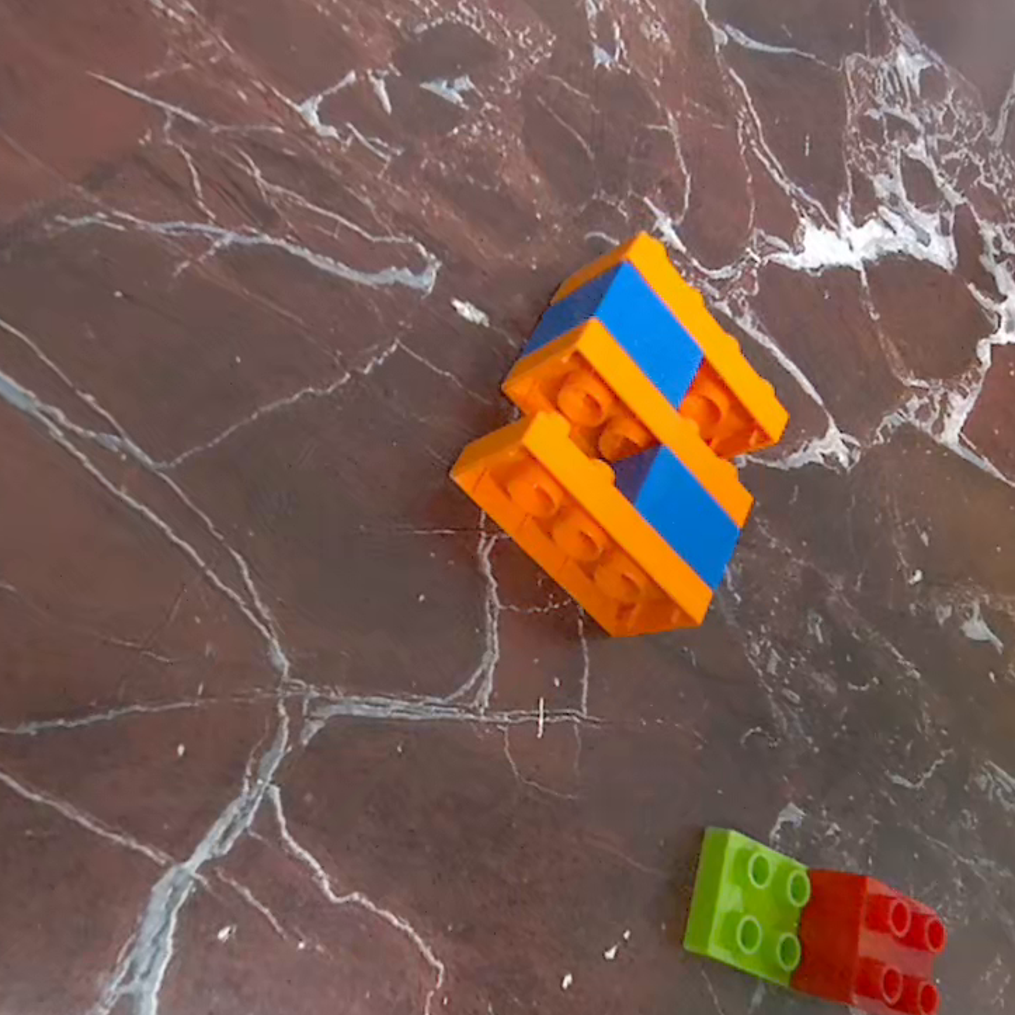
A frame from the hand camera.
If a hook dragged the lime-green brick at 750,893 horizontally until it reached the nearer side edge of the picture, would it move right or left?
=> right
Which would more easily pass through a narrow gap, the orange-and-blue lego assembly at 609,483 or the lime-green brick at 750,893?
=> the lime-green brick
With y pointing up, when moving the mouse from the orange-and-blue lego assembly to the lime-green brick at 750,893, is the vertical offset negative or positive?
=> negative
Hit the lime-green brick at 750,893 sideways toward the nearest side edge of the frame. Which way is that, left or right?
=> right
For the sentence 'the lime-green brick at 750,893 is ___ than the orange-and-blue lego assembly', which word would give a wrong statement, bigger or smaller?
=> bigger
